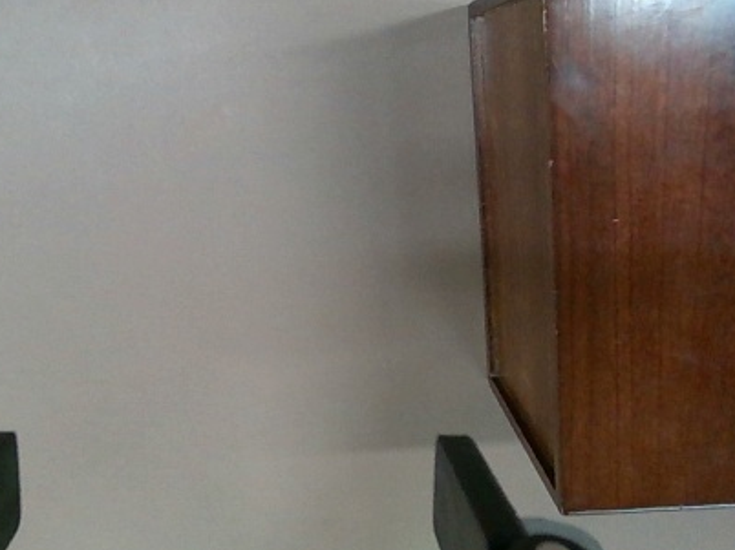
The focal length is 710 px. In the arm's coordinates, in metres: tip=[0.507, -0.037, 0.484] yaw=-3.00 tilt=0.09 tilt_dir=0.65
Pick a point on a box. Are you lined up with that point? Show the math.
Box: pixel (688, 216)
Spot straight below the gripper: (303, 202)
Offset right in the picture: about 0.236 m
Offset up in the picture: about 0.018 m
Picture right, in the arm's axes = (cos(yaw), sin(yaw)) = (cos(-3.00), sin(-3.00)) = (-0.990, -0.141)
Picture up, in the arm's axes = (-sin(yaw), cos(yaw)) = (0.141, -0.990)
Move = offset right * picture right + offset up * picture up = 0.236 * (-0.990, -0.141) + 0.018 * (0.141, -0.990) = (-0.231, -0.051) m
Goal = tip + move = (0.507, -0.037) + (-0.231, -0.051) = (0.276, -0.088) m
Distance to move = sqrt((-0.231)^2 + (-0.051)^2) = 0.237 m
Lined up (within 0.02 m)? 0.237 >= 0.02, so no
